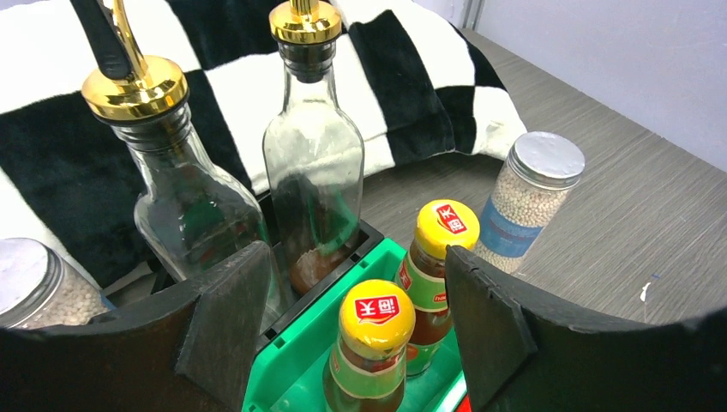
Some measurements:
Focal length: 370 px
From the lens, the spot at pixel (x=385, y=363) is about 6.6 in away.
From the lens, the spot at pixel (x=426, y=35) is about 14.8 in away.
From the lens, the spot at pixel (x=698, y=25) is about 19.6 in away.
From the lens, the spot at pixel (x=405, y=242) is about 16.4 in away.
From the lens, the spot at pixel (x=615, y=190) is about 19.1 in away.
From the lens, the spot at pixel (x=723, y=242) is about 17.1 in away.
